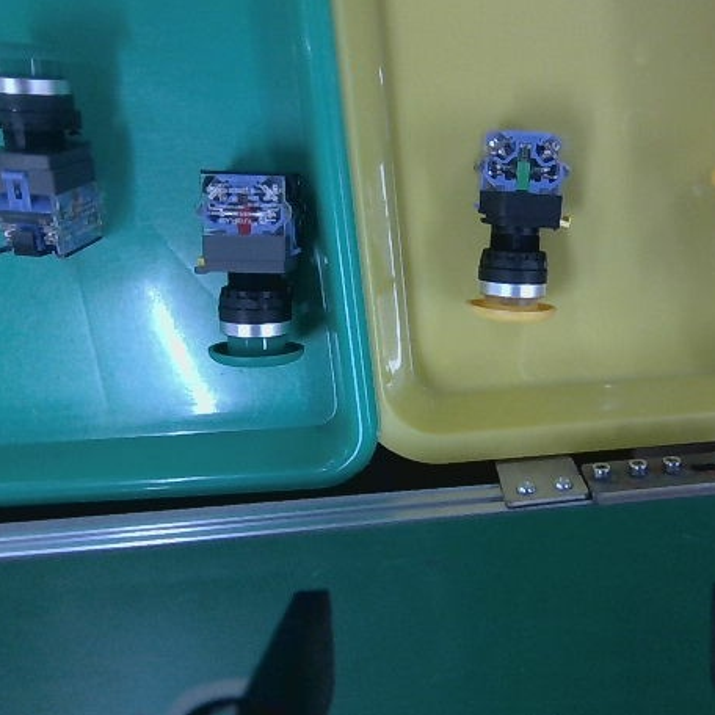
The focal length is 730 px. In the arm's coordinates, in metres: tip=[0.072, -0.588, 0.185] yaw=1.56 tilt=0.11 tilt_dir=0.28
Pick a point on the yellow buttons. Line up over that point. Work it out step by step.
Yellow buttons: pixel (518, 223)
Spot straight below the gripper: (477, 388)
Error right in the picture: about 0.016 m
Error up in the picture: about 0.077 m
Picture right, in the arm's axes = (cos(yaw), sin(yaw)) = (cos(1.56), sin(1.56)) = (0.011, 1.000)
Picture up, in the arm's axes = (-sin(yaw), cos(yaw)) = (-1.000, 0.011)
Move = error right * picture right + error up * picture up = 0.016 * (0.011, 1.000) + 0.077 * (-1.000, 0.011) = (-0.077, 0.017) m
Goal = tip + move = (0.072, -0.588) + (-0.077, 0.017) = (-0.005, -0.571) m
Distance to move = sqrt((-0.077)^2 + 0.017^2) = 0.079 m
Already lined up (within 0.02 m)? 0.079 >= 0.02, so no
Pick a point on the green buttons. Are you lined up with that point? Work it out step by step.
Green buttons: pixel (30, 152)
Spot straight below the gripper: (477, 388)
Error right in the picture: about -0.163 m
Error up in the picture: about 0.108 m
Picture right, in the arm's axes = (cos(yaw), sin(yaw)) = (cos(1.56), sin(1.56)) = (0.011, 1.000)
Picture up, in the arm's axes = (-sin(yaw), cos(yaw)) = (-1.000, 0.011)
Move = error right * picture right + error up * picture up = -0.163 * (0.011, 1.000) + 0.108 * (-1.000, 0.011) = (-0.110, -0.162) m
Goal = tip + move = (0.072, -0.588) + (-0.110, -0.162) = (-0.038, -0.750) m
Distance to move = sqrt((-0.110)^2 + (-0.162)^2) = 0.196 m
Lined up (within 0.02 m)? 0.196 >= 0.02, so no
